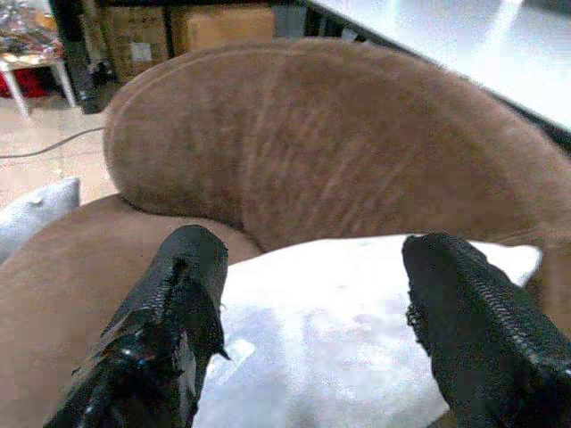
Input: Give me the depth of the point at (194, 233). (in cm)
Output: ~9.4 cm
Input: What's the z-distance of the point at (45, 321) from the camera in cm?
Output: ~50.9 cm
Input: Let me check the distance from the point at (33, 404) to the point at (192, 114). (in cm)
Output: ~47.4 cm
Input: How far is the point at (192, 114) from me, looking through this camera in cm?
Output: ~64.0 cm
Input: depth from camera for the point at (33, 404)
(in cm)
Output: ~43.2 cm
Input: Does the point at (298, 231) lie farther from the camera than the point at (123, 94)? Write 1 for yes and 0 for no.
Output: 0
